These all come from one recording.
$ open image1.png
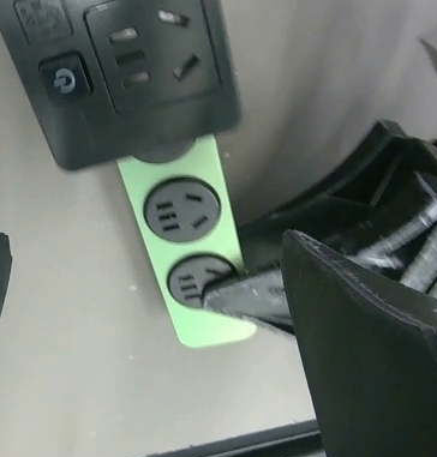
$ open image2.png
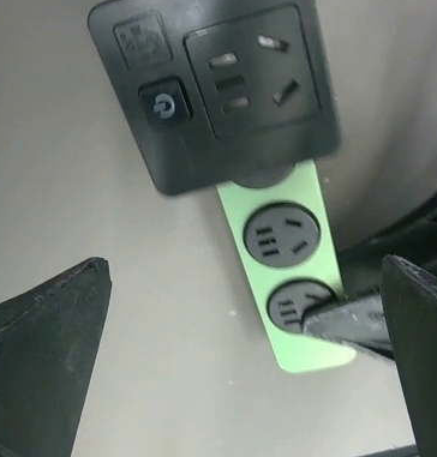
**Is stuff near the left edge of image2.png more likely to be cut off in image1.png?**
Yes

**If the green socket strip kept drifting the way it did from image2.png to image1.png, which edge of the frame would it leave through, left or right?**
Left

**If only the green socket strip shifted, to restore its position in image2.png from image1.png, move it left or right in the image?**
Right

